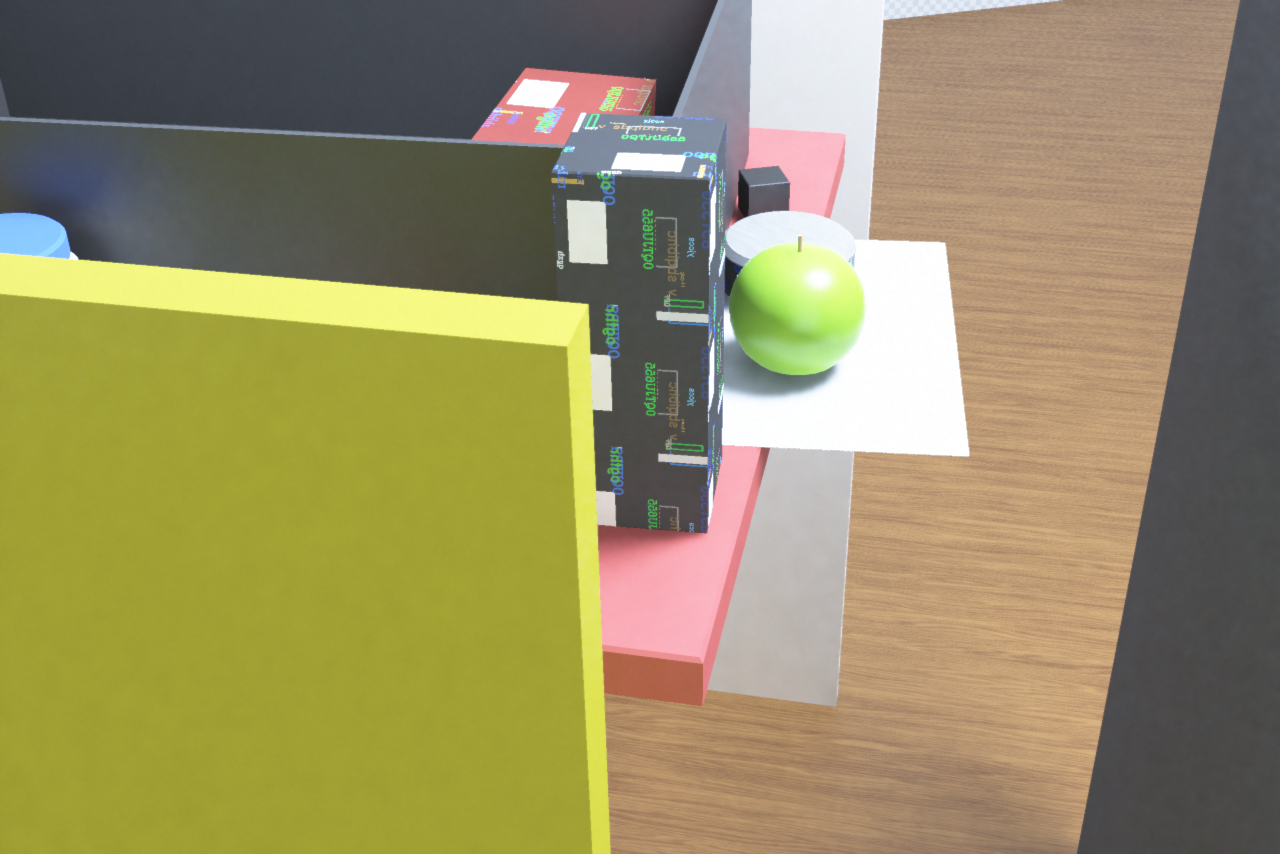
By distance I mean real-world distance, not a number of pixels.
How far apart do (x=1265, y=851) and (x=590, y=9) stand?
0.715 meters

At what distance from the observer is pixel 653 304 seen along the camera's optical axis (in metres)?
0.720

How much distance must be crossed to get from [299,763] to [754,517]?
1.233 m

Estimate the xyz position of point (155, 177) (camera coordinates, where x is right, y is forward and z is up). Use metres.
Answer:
(-0.251, 0.816, 0.129)

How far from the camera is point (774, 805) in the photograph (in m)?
1.657

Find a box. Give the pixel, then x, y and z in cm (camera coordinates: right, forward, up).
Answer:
(648,307), at (0.4, 72.2, 5.5)

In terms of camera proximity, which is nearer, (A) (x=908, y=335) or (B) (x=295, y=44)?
(A) (x=908, y=335)

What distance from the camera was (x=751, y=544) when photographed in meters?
1.683

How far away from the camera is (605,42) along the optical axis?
45.34 inches

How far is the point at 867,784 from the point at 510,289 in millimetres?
1022

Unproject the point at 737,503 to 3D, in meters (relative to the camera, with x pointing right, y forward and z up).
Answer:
(0.050, 0.808, -0.039)

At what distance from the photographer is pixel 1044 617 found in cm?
190.5

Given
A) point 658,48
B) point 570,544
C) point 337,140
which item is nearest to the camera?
point 570,544

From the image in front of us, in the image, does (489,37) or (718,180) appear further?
(489,37)

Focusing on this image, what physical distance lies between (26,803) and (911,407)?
53.8 cm

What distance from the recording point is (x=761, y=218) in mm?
1009

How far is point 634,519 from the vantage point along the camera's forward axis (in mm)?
789

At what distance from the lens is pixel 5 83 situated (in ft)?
4.107
